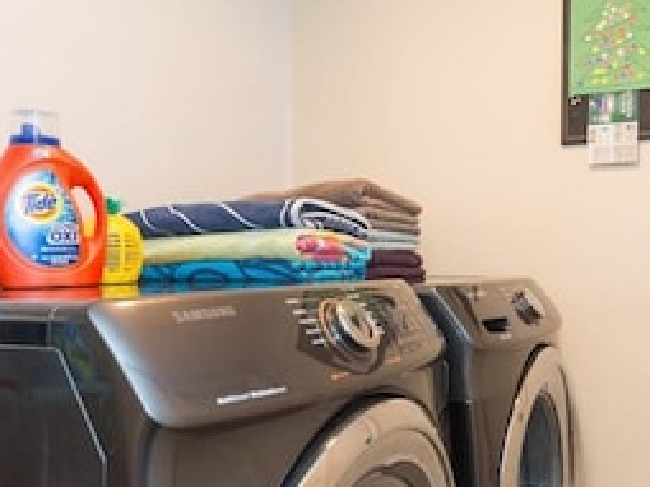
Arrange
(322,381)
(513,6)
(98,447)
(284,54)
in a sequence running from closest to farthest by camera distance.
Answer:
(98,447) → (322,381) → (513,6) → (284,54)

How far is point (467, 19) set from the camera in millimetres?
2053

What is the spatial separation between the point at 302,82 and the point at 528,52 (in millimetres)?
713

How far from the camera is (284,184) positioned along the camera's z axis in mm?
2329

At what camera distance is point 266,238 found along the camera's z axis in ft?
4.15

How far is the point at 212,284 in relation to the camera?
132 cm

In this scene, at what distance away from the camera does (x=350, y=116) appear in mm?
2241

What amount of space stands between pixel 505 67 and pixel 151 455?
5.29 feet

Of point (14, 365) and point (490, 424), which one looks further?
point (490, 424)

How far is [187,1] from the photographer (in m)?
1.98

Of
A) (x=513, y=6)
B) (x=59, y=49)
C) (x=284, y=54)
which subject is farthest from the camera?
(x=284, y=54)

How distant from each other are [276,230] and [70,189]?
1.07 feet

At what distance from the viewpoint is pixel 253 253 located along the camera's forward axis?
1.27 metres

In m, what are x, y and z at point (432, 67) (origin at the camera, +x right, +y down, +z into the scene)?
(0.31, -0.49, 2.11)

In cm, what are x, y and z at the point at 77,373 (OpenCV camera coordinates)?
(-21, 11, 70)

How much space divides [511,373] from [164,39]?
1184 millimetres

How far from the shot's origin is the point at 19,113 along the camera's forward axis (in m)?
1.35

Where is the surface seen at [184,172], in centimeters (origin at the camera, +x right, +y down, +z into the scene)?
(-34, -18, 196)

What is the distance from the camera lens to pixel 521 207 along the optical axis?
196 cm

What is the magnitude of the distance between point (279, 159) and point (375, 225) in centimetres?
70

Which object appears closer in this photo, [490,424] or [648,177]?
[490,424]

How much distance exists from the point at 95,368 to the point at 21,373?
98 mm
